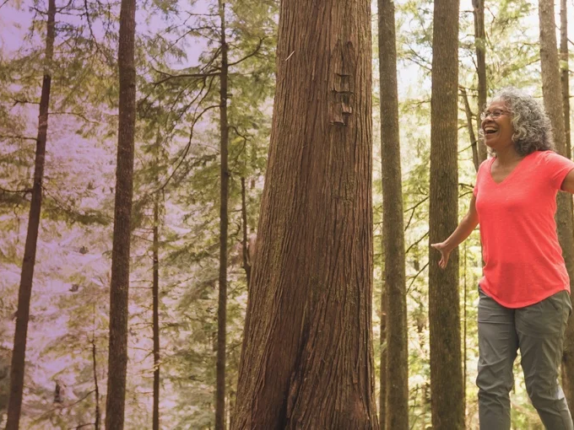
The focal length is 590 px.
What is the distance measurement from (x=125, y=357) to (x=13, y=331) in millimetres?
1055

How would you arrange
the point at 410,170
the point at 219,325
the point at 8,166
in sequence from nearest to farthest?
the point at 8,166 → the point at 219,325 → the point at 410,170

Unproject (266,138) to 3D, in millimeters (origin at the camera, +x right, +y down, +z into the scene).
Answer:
(-313, -1087, 8364)

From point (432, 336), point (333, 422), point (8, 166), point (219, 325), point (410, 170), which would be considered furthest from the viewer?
point (410, 170)

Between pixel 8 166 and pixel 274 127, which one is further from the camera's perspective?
pixel 8 166

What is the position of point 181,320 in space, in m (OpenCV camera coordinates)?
(-1.37, 1.36, 7.50)

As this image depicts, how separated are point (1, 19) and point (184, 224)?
3234 mm

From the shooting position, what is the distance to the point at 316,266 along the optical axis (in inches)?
85.0

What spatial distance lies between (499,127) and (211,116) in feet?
19.3

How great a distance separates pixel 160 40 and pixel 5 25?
6.46ft

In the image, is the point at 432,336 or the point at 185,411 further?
the point at 185,411

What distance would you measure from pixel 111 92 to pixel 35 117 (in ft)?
2.81

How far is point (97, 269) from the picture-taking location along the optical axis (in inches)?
234

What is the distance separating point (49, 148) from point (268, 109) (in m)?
3.52

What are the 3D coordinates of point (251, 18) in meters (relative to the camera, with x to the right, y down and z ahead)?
(-0.49, -2.60, 7.78)

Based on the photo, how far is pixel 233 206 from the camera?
27.0ft

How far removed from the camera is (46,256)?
5545mm

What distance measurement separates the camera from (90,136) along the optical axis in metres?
5.89

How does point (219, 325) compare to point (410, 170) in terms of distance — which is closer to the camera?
point (219, 325)

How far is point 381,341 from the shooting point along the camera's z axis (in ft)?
28.1

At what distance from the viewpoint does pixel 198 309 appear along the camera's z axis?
7.85m

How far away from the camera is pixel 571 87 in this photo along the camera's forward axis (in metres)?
10.9

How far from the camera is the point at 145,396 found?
7.02 metres
